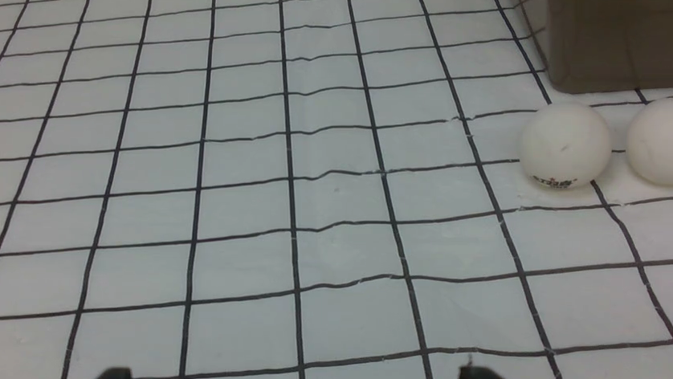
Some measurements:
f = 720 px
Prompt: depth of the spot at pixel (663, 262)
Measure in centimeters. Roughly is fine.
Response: 32cm

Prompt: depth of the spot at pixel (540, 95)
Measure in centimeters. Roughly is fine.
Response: 42cm

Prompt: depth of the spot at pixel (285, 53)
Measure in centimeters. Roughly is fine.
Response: 47cm

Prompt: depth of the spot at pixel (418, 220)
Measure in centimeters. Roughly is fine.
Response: 34cm

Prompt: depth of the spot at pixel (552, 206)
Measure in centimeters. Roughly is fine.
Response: 35cm

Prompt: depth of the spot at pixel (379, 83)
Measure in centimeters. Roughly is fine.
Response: 44cm

